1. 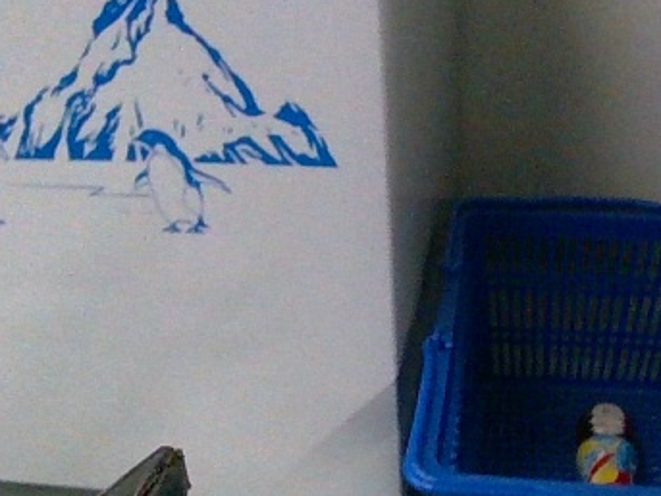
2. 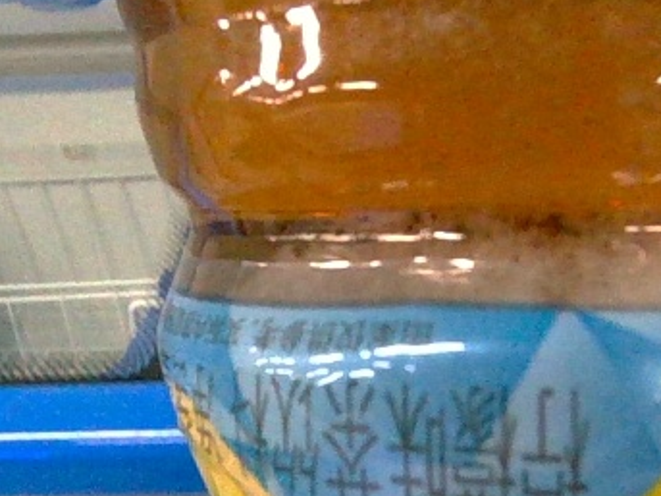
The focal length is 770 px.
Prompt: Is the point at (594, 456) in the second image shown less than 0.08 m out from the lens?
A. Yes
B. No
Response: A

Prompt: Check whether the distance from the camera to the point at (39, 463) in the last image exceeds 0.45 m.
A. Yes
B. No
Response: B

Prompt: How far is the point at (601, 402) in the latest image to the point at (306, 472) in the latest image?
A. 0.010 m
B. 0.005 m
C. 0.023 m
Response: C

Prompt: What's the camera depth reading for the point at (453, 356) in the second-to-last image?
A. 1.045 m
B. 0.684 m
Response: B

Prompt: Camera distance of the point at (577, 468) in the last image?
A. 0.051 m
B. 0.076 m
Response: A

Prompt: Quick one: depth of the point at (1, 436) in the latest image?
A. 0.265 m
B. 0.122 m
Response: A

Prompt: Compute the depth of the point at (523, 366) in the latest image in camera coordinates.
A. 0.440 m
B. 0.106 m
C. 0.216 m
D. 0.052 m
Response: D

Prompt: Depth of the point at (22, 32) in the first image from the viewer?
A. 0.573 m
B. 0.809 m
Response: A

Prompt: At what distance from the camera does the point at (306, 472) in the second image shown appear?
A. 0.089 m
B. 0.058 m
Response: B

